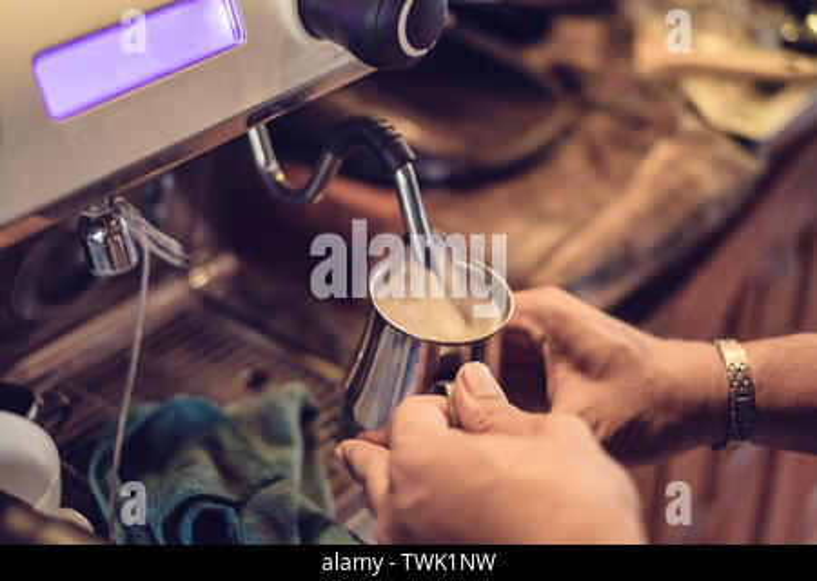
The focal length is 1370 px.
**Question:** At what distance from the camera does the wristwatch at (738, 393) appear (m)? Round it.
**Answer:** Approximately 0.91 m

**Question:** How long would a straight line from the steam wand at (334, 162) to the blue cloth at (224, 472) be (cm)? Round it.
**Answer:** Approximately 21 cm

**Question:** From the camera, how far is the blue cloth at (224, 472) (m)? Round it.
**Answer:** Approximately 0.84 m

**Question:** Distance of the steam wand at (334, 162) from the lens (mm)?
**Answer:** Approximately 787 mm

